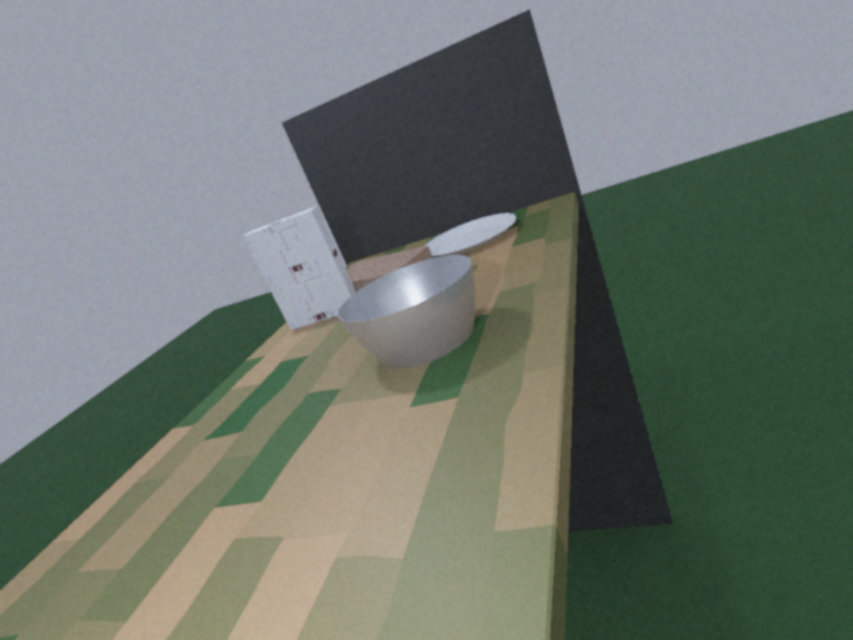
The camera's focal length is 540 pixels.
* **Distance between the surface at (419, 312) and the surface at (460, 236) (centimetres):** 57.1
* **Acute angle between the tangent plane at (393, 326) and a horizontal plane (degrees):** 79
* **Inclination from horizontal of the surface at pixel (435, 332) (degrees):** 70
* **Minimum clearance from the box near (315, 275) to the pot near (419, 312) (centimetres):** 19.0
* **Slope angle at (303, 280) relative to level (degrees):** 90
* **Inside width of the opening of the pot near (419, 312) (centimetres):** 17.5
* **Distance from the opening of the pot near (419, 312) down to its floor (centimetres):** 7.3
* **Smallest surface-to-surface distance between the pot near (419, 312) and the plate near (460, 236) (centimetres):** 24.6
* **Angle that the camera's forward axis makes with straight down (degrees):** 70
